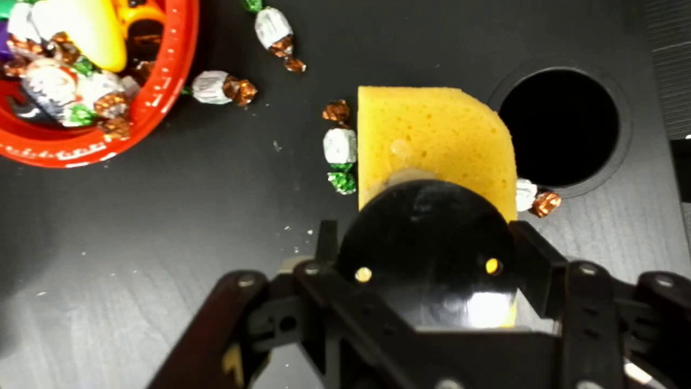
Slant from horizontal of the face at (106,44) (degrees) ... 49 degrees
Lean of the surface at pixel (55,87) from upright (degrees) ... 89 degrees
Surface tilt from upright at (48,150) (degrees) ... 88 degrees
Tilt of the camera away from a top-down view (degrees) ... 8 degrees
